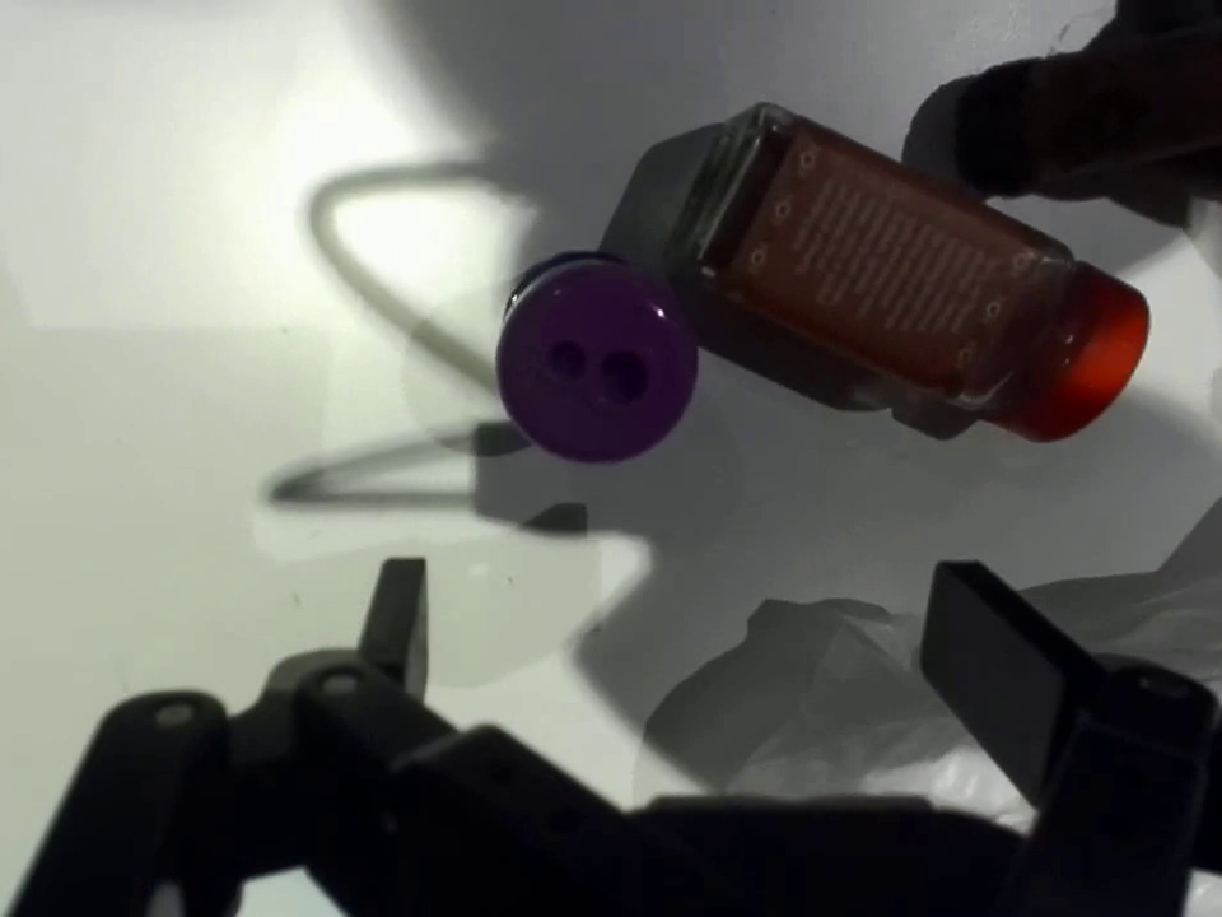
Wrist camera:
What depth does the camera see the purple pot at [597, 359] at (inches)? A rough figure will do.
~8 in.

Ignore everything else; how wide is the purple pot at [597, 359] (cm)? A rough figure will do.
~5 cm.

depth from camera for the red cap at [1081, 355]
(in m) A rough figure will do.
~0.22 m.

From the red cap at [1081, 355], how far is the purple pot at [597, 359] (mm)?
~114 mm.

